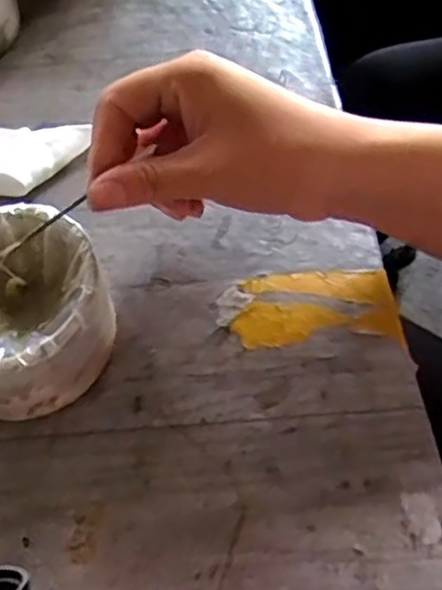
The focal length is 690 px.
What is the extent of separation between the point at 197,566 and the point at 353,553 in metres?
0.061

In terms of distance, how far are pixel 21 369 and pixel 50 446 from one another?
47mm

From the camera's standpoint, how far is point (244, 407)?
316 mm

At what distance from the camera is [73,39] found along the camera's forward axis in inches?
17.62

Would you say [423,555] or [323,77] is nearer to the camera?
[423,555]

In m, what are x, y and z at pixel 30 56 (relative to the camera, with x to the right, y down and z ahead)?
(-0.127, -0.159, 0.442)

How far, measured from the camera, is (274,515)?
0.293 meters

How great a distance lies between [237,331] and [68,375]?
0.084 metres

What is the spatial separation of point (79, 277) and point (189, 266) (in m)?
0.072

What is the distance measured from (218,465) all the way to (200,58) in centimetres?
17.3

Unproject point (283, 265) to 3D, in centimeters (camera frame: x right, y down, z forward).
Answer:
(3.1, -1.6, 35.3)

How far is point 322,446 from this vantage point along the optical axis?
0.307 m

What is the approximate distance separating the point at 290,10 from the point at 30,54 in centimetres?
17.8

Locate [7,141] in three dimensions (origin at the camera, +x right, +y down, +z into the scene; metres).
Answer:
(-0.126, -0.090, 0.393)

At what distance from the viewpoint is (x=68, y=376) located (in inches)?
11.76

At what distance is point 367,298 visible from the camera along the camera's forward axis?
343 mm

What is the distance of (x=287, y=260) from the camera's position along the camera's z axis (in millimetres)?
354

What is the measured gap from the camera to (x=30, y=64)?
1.439 ft

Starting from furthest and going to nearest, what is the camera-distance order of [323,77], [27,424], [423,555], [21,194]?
[323,77] > [21,194] > [27,424] > [423,555]

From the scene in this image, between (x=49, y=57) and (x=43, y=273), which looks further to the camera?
(x=49, y=57)

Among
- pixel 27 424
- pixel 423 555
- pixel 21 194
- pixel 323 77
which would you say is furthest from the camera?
pixel 323 77

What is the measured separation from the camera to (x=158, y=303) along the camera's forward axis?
0.344 meters

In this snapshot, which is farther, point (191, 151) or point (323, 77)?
point (323, 77)
